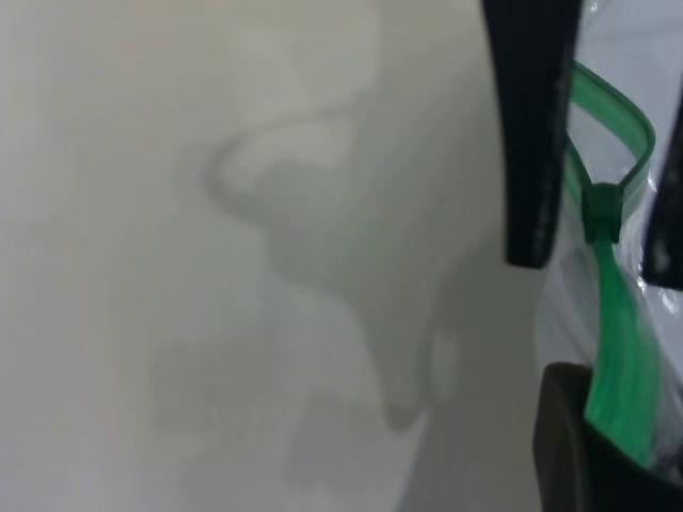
- closer one (the spot at pixel <154, 395>, the spot at pixel <280, 155>): the spot at pixel <154, 395>
- measured depth of the spot at pixel <205, 285>: 0.259 m
- camera depth of the spot at pixel <84, 306>: 0.255 m
